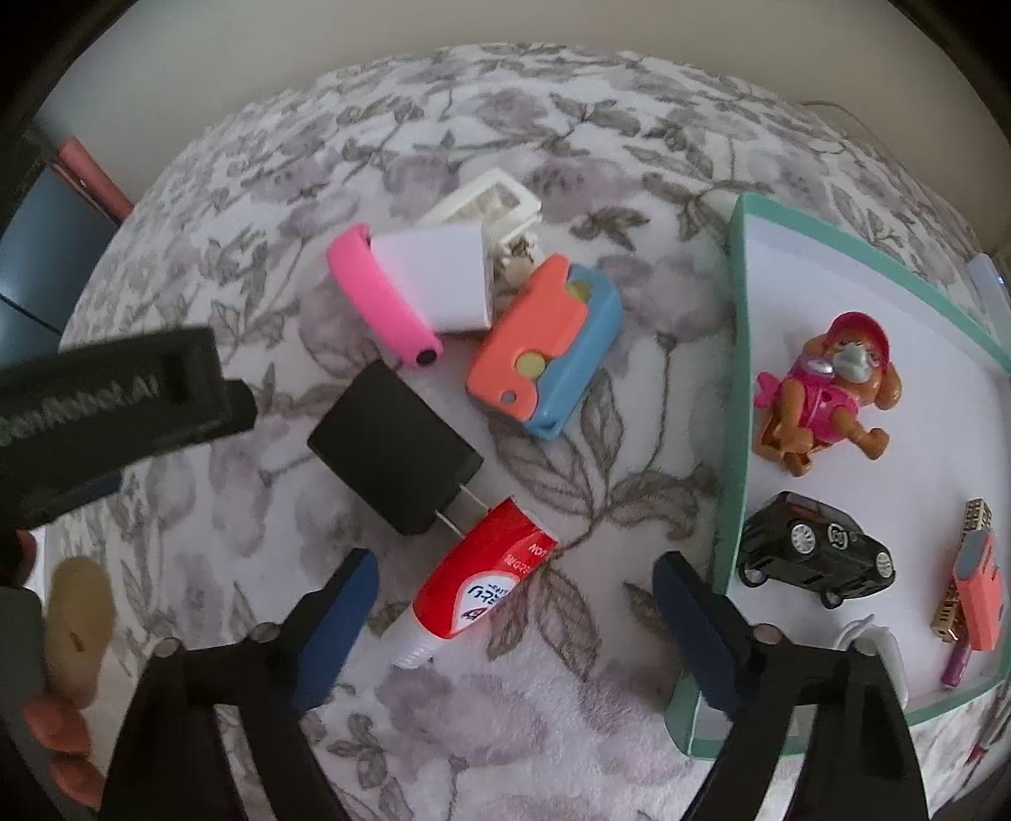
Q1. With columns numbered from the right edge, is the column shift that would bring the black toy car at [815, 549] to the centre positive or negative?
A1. positive

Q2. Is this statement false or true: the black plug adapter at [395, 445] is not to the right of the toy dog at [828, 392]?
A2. true

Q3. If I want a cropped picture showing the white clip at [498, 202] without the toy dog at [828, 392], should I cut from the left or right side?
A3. right

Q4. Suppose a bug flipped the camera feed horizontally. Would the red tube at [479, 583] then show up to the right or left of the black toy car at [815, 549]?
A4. right

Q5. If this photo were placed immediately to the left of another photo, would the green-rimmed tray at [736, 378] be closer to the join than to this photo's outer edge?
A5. yes

